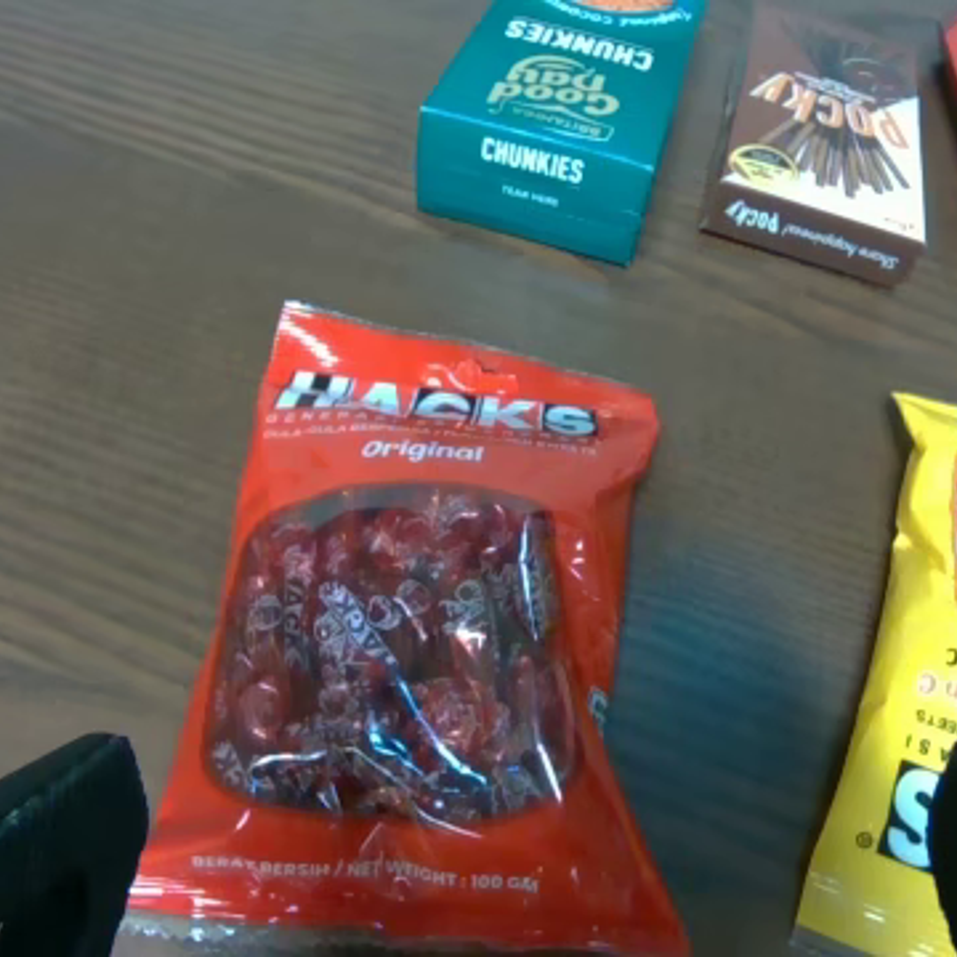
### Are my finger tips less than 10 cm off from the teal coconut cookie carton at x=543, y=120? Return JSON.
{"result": false}

